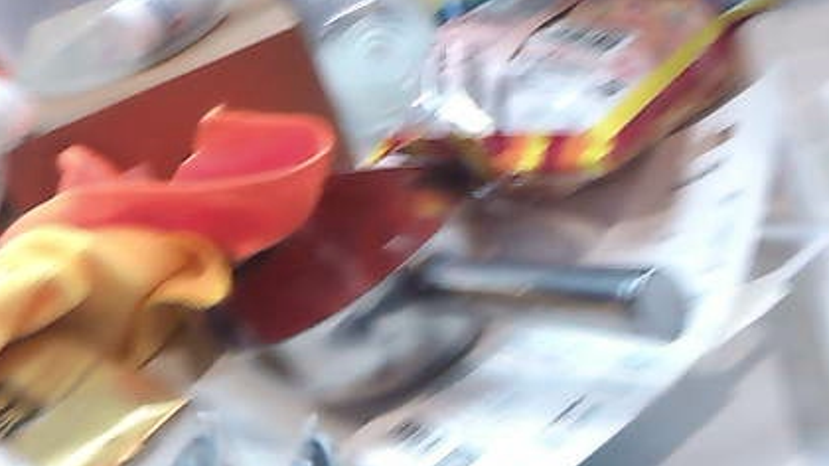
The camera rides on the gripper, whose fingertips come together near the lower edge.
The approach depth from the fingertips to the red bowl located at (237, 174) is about 249 mm.
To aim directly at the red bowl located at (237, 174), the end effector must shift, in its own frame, down.
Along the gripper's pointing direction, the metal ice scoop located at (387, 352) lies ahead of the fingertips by 154 mm.
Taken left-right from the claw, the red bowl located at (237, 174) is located 38 mm left.
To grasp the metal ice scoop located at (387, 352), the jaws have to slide right.
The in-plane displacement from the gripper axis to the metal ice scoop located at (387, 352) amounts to 24 mm right and 149 mm down.
